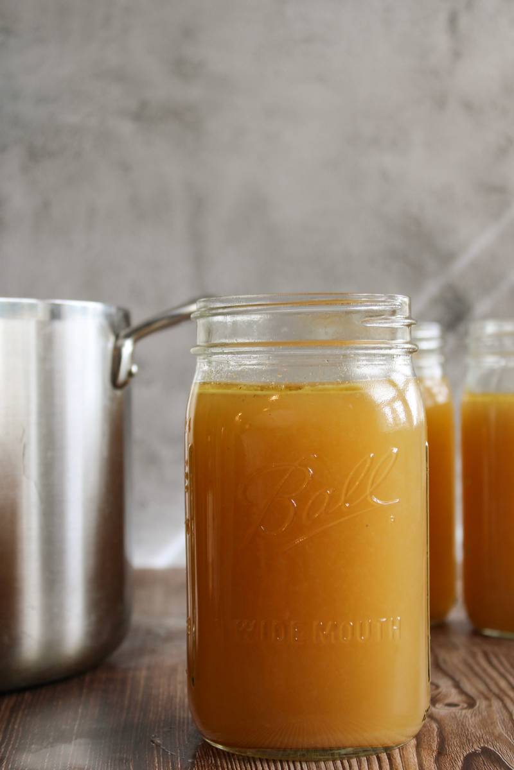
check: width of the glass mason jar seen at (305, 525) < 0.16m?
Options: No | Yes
Yes
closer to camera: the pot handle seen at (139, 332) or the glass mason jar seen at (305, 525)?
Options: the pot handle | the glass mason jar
the glass mason jar
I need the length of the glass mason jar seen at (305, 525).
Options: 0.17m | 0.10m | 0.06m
0.17m
